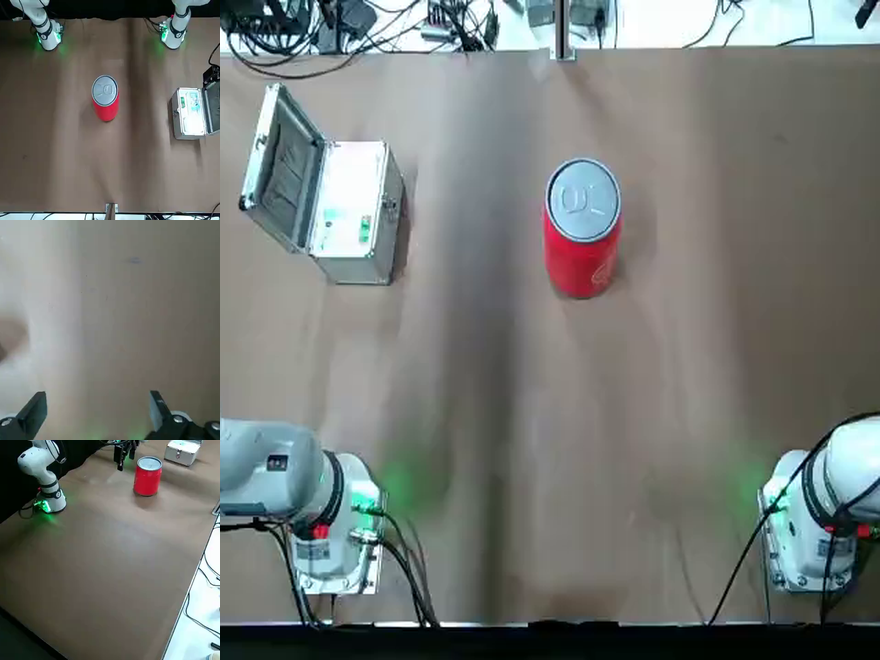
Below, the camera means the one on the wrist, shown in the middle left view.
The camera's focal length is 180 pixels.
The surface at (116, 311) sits 0.602 m from the camera.
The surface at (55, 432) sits 0.696 m from the camera.
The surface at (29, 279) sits 0.597 m from the camera.
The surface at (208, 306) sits 0.584 m from the camera.
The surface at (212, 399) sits 0.639 m from the camera.
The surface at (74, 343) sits 0.628 m from the camera.
